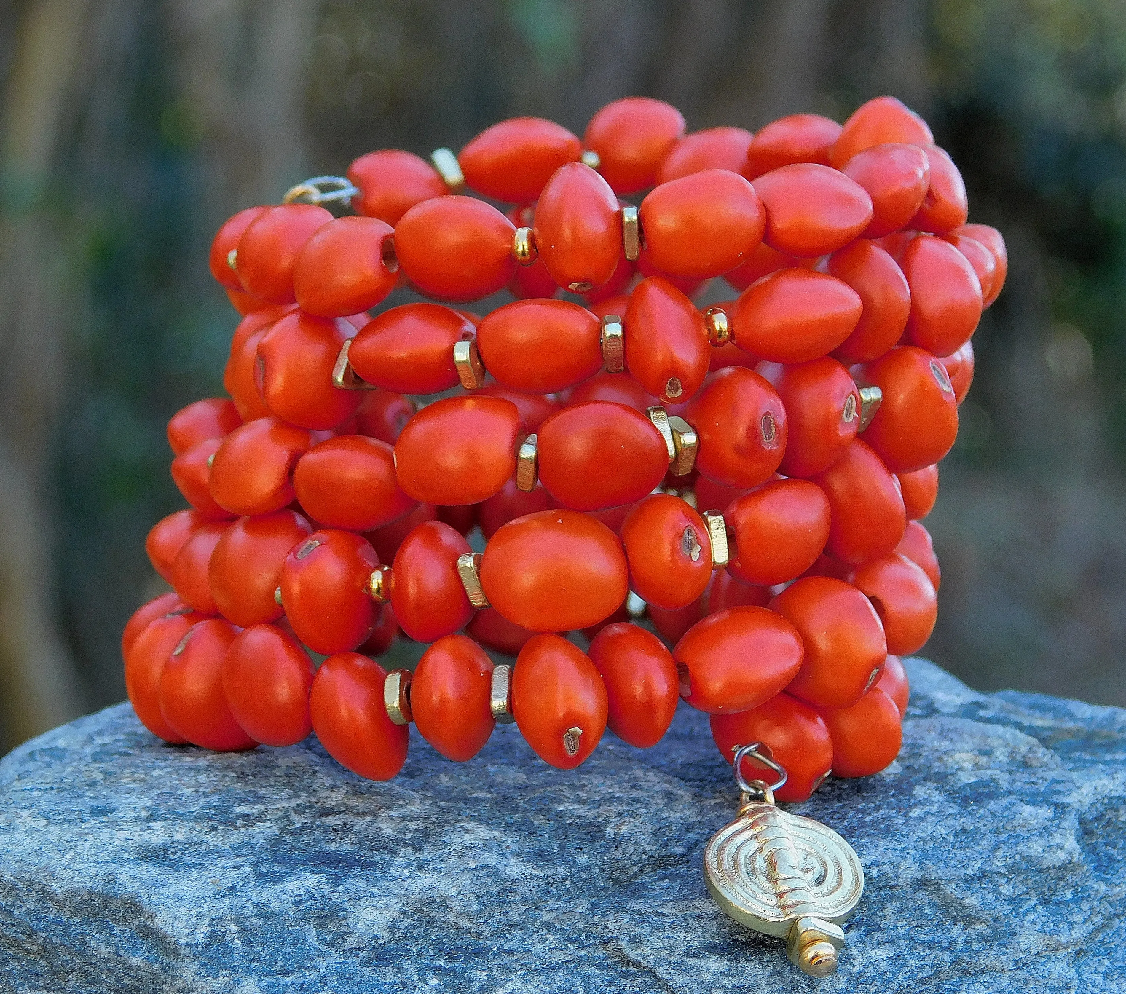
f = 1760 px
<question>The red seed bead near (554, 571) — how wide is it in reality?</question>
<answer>~1.0 centimeters</answer>
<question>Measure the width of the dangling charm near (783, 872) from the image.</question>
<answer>~1.1 centimeters</answer>
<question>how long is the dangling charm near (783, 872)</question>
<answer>~1.9 centimeters</answer>
